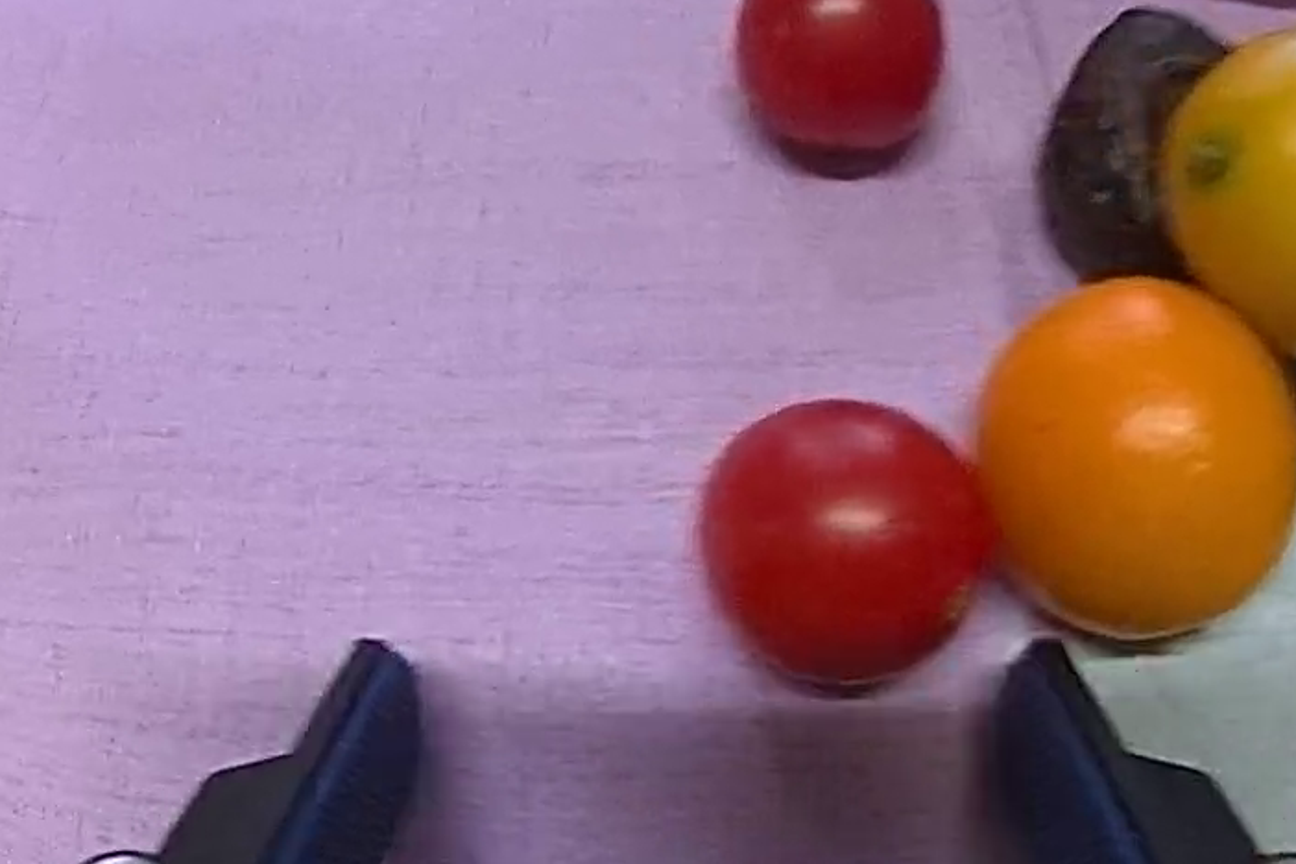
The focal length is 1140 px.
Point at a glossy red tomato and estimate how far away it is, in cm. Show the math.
Location: (844, 543)
Opposite edges: (763, 417), (925, 660)
Apparent size = sqrt((925 - 763)^2 + (660 - 417)^2) = 292 px
Real size: about 3.0 cm
Distance from the camera = focal length * real size / apparent size = 1140 * 3.0 / 292 = 11.7 cm
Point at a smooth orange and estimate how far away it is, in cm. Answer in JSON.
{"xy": [1140, 455], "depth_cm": 10.7}
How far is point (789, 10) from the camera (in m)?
0.148
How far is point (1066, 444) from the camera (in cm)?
10.9
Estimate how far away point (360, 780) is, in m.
0.098
